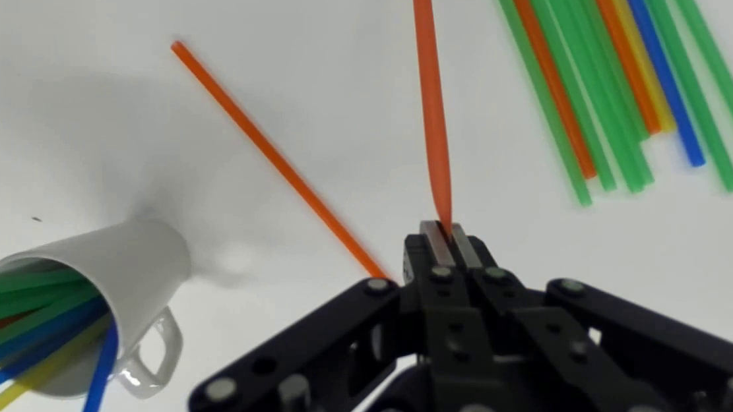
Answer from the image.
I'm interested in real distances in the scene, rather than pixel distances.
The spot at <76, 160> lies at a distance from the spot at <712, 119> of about 0.43 metres.
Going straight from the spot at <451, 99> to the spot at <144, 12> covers 0.21 metres.
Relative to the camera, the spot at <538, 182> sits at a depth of 0.31 metres.
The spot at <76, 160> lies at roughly 0.33 metres from the camera.
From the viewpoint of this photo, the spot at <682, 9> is 0.27 metres away.
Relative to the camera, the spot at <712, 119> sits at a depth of 0.29 metres.
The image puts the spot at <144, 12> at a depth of 0.30 metres.
